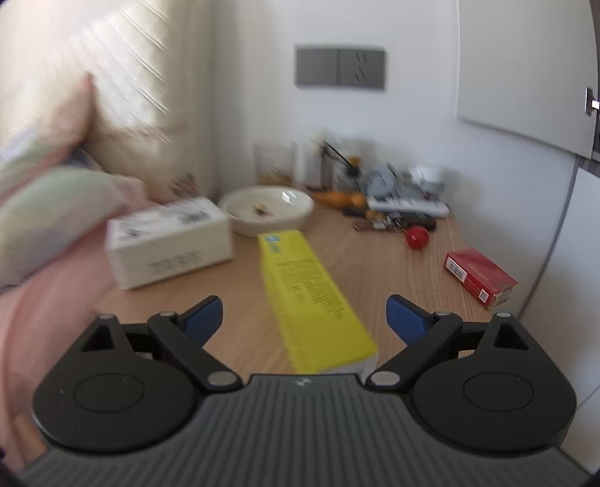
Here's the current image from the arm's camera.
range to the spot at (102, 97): 0.474 meters
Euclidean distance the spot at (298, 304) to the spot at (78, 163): 0.633 meters
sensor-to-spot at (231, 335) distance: 0.220 meters
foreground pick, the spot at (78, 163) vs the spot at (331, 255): The spot at (331, 255)
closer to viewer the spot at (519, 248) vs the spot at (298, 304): The spot at (298, 304)
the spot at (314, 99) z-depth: 0.516 meters
